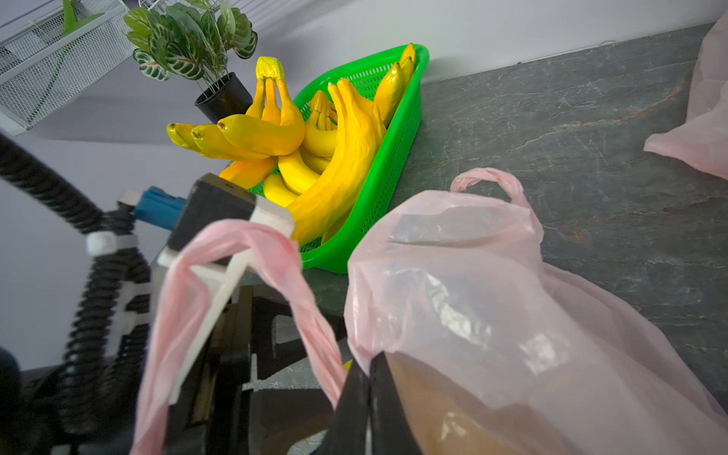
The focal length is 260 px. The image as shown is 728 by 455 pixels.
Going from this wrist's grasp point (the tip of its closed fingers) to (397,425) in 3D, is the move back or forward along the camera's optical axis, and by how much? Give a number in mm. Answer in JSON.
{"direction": "back", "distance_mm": 35}

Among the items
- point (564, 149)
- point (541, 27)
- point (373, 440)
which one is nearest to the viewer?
point (373, 440)

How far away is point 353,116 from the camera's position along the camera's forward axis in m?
0.281

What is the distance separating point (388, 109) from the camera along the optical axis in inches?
13.73

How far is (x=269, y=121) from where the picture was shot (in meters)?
0.364

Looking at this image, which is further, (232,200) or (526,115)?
(526,115)

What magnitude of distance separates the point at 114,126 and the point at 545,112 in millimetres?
836

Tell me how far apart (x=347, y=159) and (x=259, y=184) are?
167 mm

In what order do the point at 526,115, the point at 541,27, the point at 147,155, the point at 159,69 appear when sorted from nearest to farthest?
the point at 526,115 → the point at 541,27 → the point at 159,69 → the point at 147,155

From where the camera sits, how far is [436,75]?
49.9 centimetres

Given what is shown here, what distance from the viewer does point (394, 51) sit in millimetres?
408

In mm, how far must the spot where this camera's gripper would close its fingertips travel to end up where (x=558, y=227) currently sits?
250

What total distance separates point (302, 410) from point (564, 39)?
54.4 cm

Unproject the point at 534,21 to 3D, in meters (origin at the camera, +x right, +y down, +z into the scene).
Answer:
(0.255, -0.281, 0.385)

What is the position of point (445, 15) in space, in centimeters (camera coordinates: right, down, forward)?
(13.2, -31.9, 42.4)

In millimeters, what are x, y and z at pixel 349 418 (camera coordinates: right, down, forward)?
(-4, 44, 62)

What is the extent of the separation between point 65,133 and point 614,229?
35.20 inches

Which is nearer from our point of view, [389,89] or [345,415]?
[345,415]

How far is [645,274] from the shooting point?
0.671 ft

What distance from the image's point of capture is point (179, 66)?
41.5 centimetres

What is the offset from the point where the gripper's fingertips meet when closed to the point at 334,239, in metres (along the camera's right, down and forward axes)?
(-0.031, -0.034, 0.149)

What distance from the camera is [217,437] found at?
0.110 metres

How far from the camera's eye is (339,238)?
9.58 inches

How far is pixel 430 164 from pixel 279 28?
46.6 centimetres

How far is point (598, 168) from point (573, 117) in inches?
3.31

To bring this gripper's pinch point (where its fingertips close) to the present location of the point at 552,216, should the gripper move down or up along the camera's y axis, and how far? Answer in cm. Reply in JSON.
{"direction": "up", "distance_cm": 5.5}

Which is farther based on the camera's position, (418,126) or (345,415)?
(418,126)
